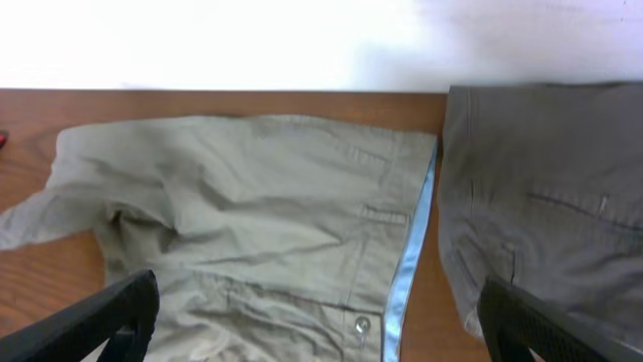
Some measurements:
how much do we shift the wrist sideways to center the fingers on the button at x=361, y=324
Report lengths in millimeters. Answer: For the button at x=361, y=324: 43 millimeters to the right.
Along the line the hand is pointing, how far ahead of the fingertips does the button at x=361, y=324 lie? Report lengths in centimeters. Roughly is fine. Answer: That'd be 17 centimeters.
